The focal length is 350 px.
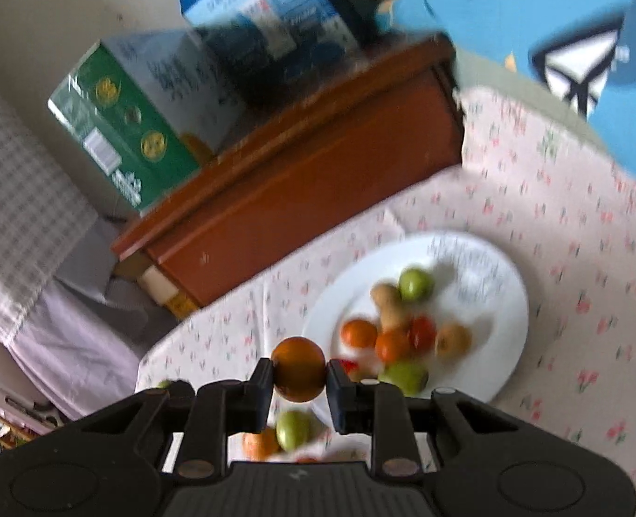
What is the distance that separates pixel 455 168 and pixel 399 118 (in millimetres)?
95

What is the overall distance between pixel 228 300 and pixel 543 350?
1.299ft

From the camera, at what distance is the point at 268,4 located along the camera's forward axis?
45.0 cm

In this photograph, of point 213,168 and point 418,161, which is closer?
point 213,168

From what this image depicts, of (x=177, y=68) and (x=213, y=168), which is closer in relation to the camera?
(x=213, y=168)

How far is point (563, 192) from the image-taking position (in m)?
0.246

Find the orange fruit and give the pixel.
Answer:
[297,369]

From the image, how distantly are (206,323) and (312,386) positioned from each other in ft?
1.208

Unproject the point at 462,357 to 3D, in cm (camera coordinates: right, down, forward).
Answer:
(11.0, 7.2, 23.7)

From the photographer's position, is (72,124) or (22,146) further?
(22,146)

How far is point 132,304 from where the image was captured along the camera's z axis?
1.979 ft

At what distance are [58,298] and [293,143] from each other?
0.511m

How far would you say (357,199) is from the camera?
1.416 ft

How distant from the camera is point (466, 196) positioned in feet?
1.210

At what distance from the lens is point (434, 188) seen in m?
0.402

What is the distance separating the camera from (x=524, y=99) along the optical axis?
0.241 meters

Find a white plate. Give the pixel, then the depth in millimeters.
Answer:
(498, 308), 245 millimeters

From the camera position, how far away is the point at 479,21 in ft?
0.753

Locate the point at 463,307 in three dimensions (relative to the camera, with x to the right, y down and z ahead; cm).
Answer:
(12.2, 3.9, 26.9)
